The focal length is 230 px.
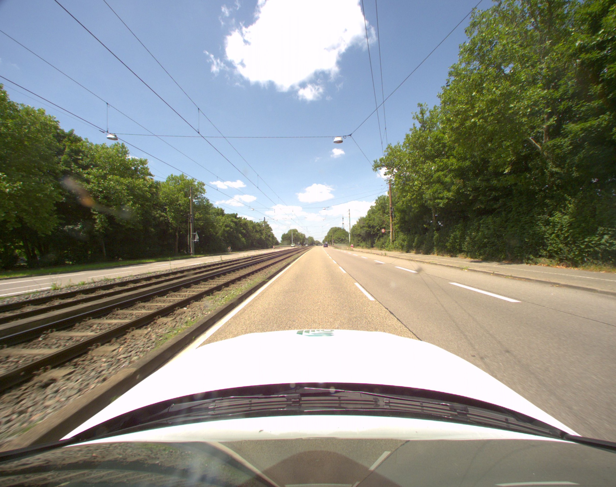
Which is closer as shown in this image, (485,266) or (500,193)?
(485,266)

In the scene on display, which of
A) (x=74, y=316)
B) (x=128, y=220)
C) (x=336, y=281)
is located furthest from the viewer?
(x=128, y=220)

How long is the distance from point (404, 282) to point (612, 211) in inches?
361

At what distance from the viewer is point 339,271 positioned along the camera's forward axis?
41.1ft

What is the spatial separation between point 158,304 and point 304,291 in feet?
13.4

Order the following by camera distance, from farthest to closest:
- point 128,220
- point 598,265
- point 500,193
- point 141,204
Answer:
point 141,204
point 128,220
point 500,193
point 598,265

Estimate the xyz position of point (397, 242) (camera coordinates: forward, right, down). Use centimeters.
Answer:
(3503, 1293, 10)

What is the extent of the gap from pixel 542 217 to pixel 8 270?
1651 inches

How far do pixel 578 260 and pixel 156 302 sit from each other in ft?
56.5

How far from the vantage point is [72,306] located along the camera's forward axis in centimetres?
607

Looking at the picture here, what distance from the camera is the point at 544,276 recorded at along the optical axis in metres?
9.17

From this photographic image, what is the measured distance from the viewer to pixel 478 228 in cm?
1762

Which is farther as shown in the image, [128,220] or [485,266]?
[128,220]

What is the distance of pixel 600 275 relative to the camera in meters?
8.78

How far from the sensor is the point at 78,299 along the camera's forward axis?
7.27 m

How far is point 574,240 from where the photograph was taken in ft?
35.2

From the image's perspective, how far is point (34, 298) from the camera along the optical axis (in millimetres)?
7163

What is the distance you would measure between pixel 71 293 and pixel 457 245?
78.0 feet

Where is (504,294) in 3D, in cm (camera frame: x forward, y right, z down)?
(676, 564, 152)

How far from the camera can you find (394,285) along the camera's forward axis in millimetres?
8313

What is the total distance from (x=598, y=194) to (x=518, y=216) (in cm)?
362

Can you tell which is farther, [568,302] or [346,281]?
[346,281]

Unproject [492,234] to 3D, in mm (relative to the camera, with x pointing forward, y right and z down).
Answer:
(15505, 12088, -492)
